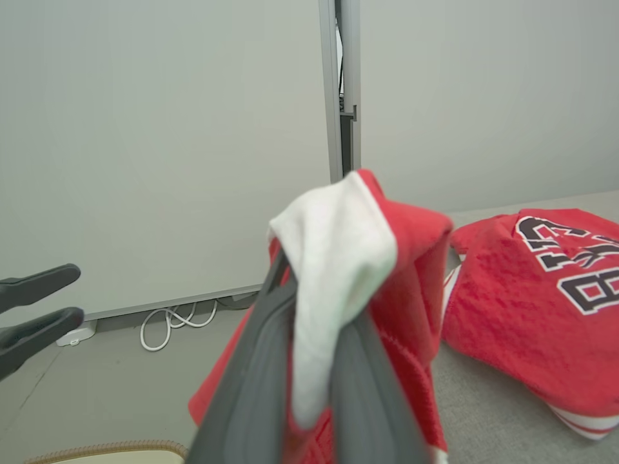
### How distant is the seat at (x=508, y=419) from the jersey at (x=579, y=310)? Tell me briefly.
Around 89 mm, point to point.

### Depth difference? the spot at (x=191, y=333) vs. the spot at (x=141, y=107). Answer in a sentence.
Depth difference is 206 mm.

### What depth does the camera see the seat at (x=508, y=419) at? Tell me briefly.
Close to 212 mm.

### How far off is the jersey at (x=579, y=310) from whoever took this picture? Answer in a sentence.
It's roughly 191 mm from the lens.

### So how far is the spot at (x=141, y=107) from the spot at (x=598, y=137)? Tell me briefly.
roughly 1103 mm

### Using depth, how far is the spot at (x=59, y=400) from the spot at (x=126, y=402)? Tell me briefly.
Looks like 160 mm.

